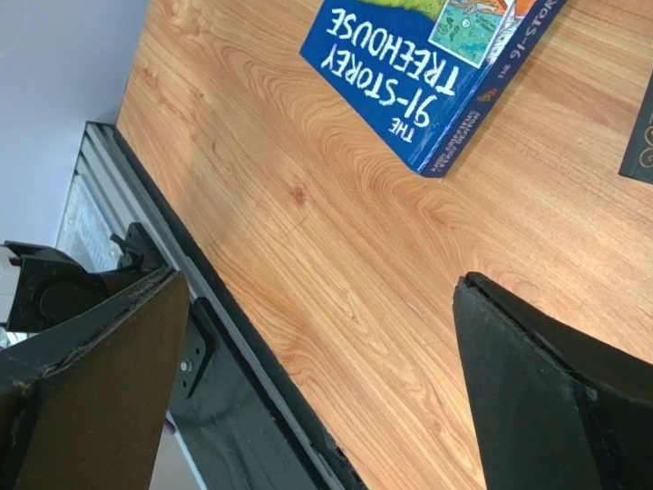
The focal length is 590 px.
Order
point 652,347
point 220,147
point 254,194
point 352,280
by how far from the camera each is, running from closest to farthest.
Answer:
point 652,347 < point 352,280 < point 254,194 < point 220,147

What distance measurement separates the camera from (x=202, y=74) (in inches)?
21.21

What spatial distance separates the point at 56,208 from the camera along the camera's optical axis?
2.676ft

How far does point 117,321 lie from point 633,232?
22.9 centimetres

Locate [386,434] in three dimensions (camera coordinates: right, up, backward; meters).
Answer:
(0.037, -0.116, -0.367)

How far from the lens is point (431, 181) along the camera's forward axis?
1.116ft

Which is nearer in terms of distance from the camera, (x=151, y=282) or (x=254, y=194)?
(x=151, y=282)

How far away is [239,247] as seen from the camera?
1.611ft

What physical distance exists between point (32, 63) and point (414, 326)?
1.875ft

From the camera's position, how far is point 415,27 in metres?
0.31

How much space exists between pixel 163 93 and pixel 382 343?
14.81 inches

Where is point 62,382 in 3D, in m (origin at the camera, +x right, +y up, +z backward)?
(-0.038, -0.020, -0.084)

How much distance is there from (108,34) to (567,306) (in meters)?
0.61

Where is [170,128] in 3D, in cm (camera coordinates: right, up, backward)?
(-15.9, 11.9, -58.7)

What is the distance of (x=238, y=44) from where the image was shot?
49.0 centimetres

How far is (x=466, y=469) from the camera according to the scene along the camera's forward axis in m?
0.32

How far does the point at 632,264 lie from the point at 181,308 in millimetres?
201

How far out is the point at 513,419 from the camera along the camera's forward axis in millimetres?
105

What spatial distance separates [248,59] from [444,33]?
22.5cm

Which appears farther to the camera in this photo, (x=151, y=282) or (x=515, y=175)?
(x=515, y=175)

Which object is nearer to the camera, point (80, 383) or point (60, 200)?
point (80, 383)

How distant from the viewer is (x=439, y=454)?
13.27 inches

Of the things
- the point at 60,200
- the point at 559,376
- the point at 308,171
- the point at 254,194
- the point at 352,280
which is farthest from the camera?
the point at 60,200
